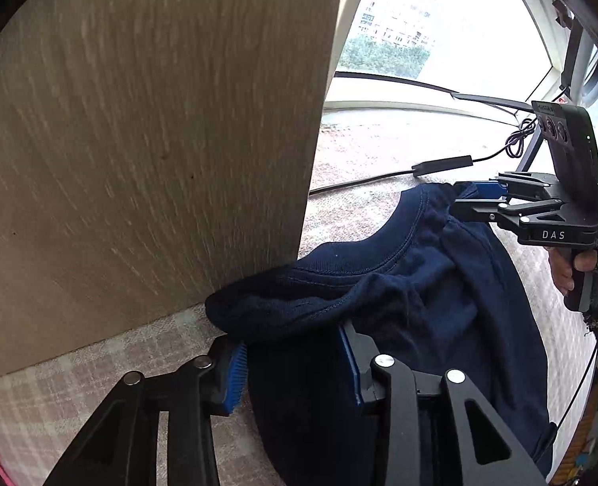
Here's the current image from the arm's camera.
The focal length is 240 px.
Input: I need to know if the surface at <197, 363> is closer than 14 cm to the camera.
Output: Yes.
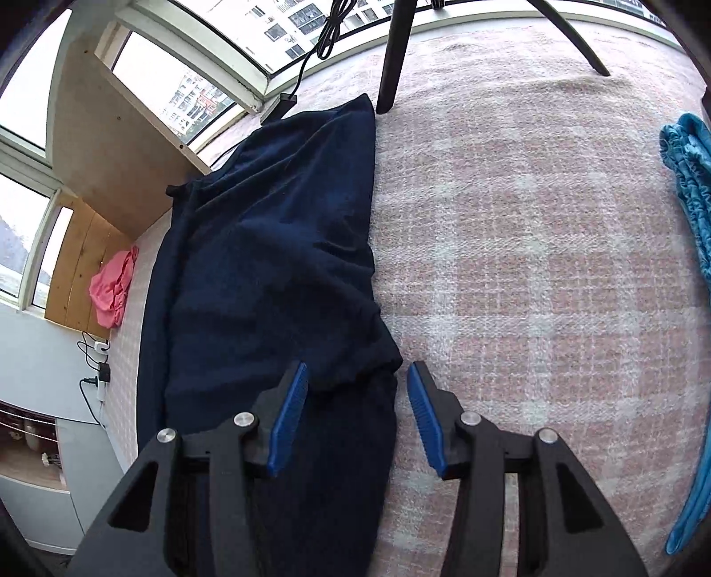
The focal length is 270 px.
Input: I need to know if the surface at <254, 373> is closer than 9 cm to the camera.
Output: No.
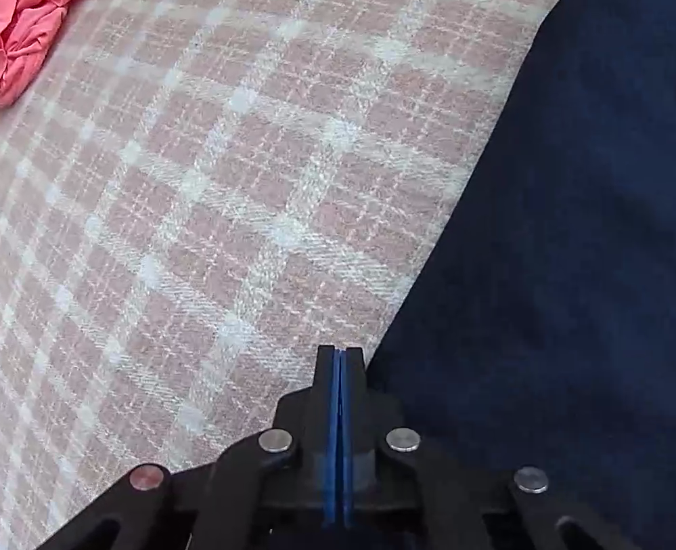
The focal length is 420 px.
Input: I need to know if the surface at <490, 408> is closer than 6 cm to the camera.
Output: No.
